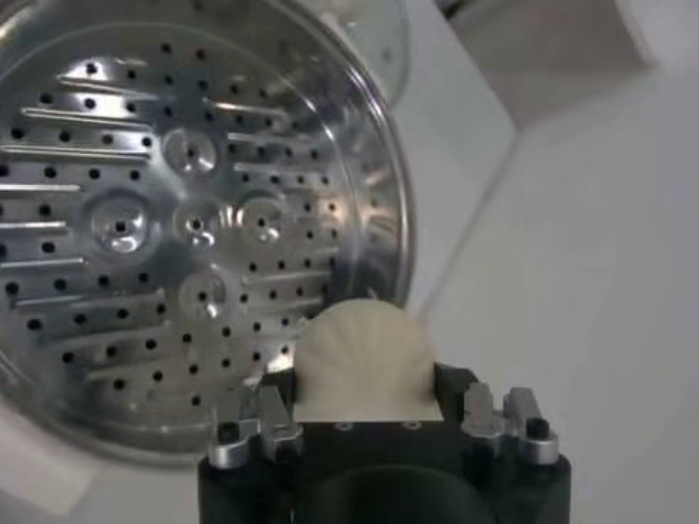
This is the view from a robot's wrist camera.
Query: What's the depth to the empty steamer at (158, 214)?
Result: I'd say 322mm.
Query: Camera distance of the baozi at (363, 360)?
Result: 221mm.
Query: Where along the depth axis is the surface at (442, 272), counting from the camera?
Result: Looks like 681mm.
